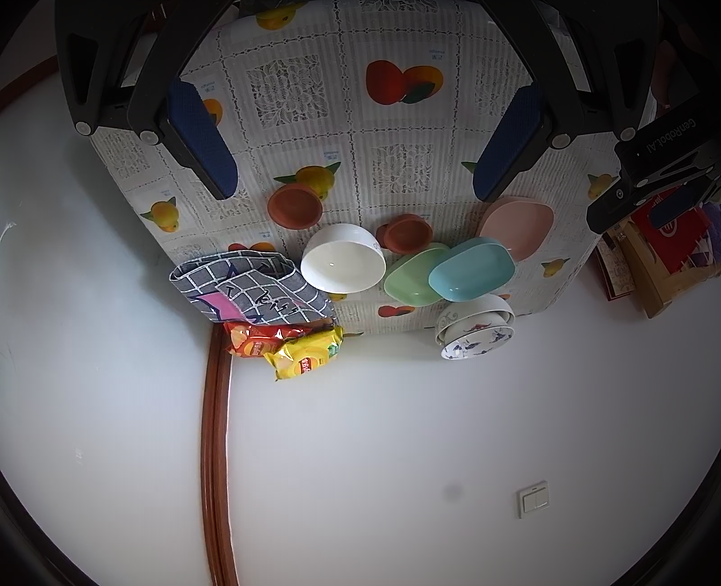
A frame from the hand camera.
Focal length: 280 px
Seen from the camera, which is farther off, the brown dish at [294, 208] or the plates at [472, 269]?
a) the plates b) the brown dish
a)

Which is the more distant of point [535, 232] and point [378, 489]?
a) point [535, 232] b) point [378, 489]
b)

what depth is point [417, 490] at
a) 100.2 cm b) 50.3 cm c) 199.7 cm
b)

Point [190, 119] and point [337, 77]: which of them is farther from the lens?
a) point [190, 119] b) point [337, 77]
b)

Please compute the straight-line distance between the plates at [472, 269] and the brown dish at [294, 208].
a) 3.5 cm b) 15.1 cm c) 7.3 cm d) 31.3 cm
d)

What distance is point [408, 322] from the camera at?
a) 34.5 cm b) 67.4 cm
b)

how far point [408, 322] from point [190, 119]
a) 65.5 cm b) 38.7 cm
a)

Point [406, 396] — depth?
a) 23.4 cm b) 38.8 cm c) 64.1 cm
c)

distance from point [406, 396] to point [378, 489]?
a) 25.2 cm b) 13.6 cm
a)

